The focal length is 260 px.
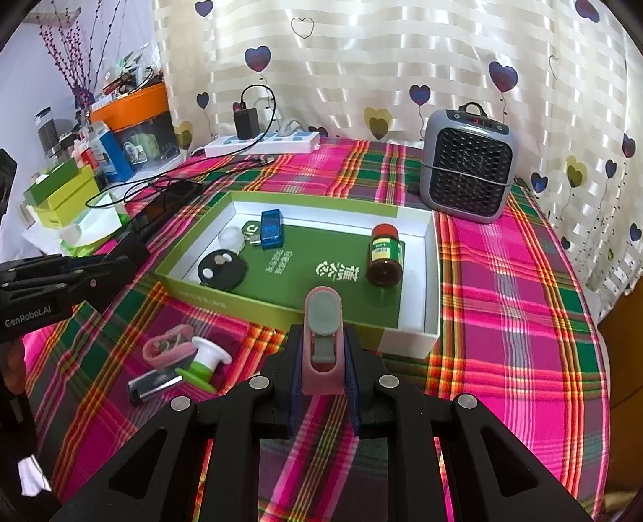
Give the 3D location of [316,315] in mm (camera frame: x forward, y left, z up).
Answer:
(114, 2, -24)

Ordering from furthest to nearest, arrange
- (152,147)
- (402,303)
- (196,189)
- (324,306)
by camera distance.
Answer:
(152,147)
(196,189)
(402,303)
(324,306)

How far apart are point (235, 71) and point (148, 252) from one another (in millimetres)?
528

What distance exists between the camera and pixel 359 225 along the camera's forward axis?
0.918 feet

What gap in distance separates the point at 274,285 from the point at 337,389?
0.469 ft

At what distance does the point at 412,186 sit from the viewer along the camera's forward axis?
0.35 meters

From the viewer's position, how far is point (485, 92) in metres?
0.35

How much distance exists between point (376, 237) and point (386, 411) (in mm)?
174

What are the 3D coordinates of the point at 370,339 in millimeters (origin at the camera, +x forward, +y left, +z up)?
(169, -33, -54)

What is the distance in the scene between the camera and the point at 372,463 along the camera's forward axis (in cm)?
12.1

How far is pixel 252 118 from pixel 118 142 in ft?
1.21

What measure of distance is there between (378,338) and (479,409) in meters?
0.11

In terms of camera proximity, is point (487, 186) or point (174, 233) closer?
point (487, 186)

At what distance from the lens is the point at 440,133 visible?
239mm

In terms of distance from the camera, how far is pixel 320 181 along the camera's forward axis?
0.37 m

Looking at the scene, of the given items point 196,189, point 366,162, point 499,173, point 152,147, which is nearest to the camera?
point 499,173

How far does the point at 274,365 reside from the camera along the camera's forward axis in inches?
3.49

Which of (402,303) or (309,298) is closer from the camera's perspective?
(309,298)

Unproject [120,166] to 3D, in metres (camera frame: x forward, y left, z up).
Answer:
(0.472, 0.506, 0.244)

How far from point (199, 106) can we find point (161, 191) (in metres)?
0.30

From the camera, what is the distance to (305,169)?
0.41 m

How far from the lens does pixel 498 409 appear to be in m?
0.13

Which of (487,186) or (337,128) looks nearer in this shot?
(487,186)
